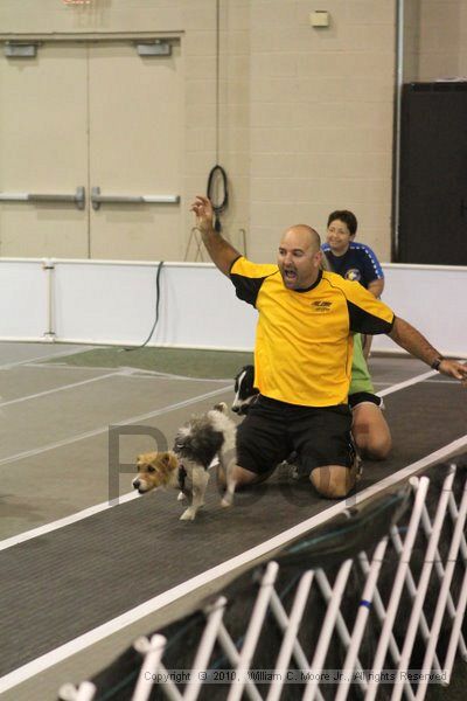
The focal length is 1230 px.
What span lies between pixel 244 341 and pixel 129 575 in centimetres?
649

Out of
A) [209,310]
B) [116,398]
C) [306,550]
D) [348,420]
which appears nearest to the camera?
[306,550]

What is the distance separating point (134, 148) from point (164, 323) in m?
3.21

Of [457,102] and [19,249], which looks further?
[19,249]

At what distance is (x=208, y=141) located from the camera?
45.4ft

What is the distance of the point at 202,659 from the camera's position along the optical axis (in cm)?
263

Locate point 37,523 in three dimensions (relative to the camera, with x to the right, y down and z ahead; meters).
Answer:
(-0.97, 0.86, 6.14)

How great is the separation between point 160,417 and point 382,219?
5.07 meters

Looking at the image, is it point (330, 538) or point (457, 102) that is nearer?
point (330, 538)

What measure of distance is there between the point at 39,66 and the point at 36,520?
9470 millimetres

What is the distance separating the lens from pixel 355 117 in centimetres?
1277

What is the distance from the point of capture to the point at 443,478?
4246 mm

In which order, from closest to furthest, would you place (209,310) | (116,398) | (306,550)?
(306,550)
(116,398)
(209,310)

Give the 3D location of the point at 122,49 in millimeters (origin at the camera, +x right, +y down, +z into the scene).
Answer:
(-1289, -3474, 14227)

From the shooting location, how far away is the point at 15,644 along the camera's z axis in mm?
4559

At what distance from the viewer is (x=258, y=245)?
13391 mm

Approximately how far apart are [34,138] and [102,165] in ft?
3.01

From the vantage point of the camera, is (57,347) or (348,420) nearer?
(348,420)

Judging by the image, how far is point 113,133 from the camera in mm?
14430

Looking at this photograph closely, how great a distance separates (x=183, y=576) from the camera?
5324 millimetres

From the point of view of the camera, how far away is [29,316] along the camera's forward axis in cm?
1234

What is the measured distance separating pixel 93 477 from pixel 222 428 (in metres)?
1.29

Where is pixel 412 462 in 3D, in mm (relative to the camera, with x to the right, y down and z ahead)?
(1067, 664, 7328)
